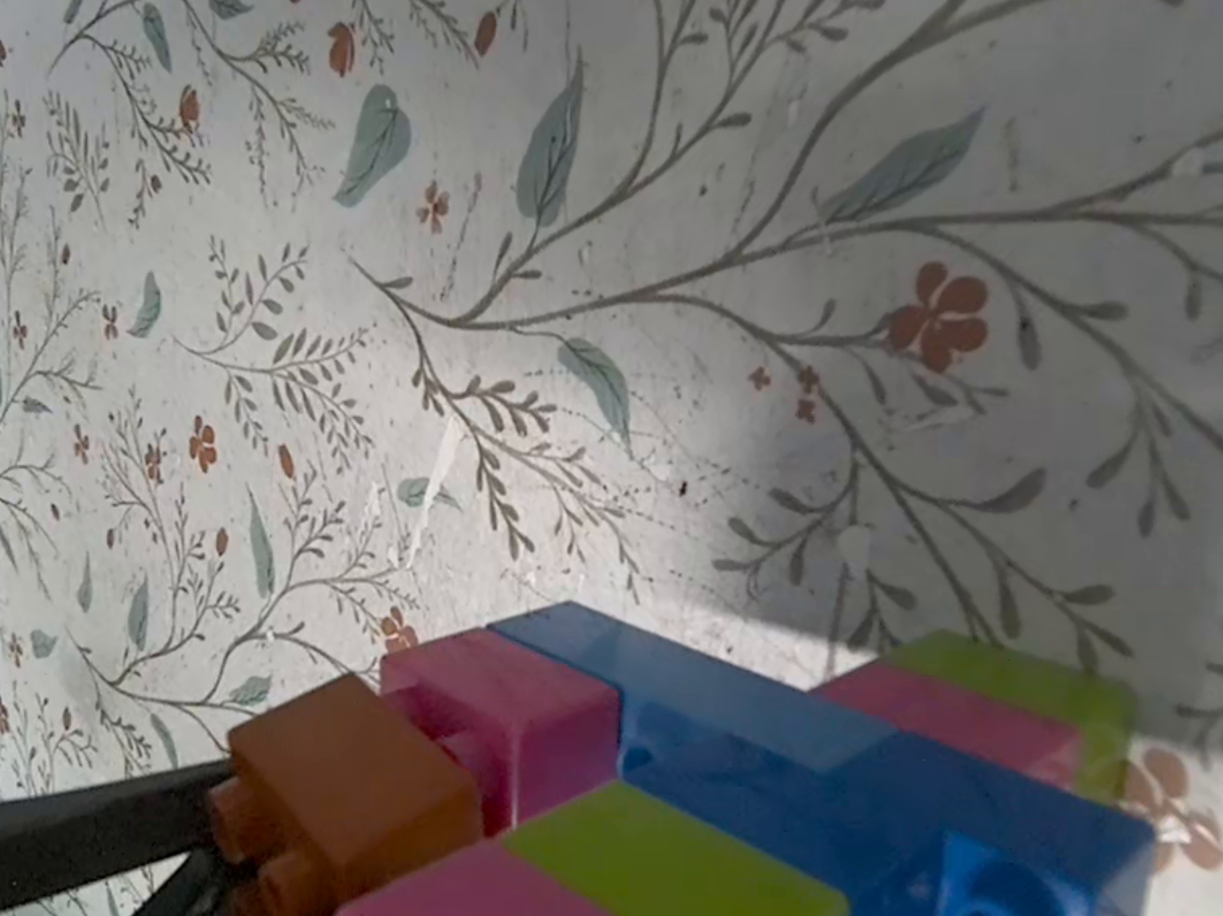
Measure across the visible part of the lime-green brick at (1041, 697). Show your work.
Actual span ≈ 3.0 cm
Opposite edges: (948, 632), (1123, 754)
Span in the image = √((1123 - 948)² + (754 - 632)²) = 213 px
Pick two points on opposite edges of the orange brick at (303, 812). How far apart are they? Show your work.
Actual span ≈ 2.8 cm
Opposite edges: (226, 855), (431, 742)
Span in the image = √((431 - 226)² + (855 - 742)²) = 234 px
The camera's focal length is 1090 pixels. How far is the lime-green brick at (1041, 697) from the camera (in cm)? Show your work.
Distance = focal length · actual span / span in the image = 1090 · 3.0 / 213 = 15.4 cm
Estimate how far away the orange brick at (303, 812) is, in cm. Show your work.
Distance = focal length · actual span / span in the image = 1090 · 2.8 / 234 = 13.0 cm
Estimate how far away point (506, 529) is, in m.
0.249
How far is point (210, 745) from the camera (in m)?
0.367
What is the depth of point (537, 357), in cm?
23.5
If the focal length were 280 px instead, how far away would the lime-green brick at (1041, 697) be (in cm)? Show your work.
Distance = focal length · actual span / span in the image = 280 · 3.0 / 213 = 3.9 cm
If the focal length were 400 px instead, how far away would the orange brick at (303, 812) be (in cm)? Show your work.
Distance = focal length · actual span / span in the image = 400 · 2.8 / 234 = 4.8 cm
